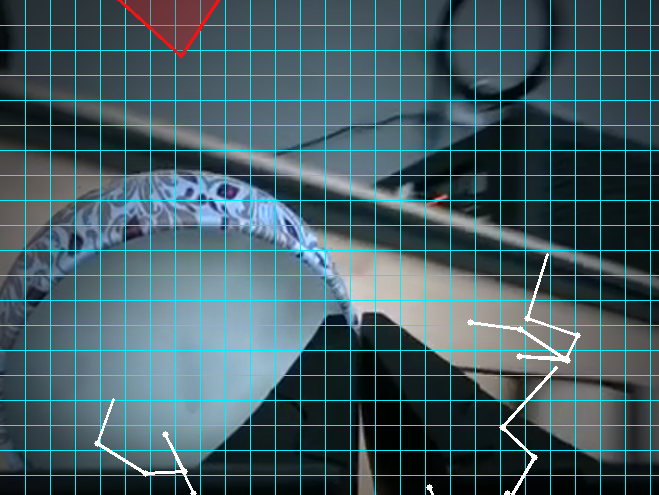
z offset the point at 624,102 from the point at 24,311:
1.353 m
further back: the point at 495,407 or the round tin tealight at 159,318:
the round tin tealight at 159,318
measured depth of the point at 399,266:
0.335 m
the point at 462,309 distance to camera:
0.347 m
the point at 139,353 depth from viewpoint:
0.109 m
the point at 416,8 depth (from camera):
1.293 m
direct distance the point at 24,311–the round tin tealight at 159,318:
0.023 m
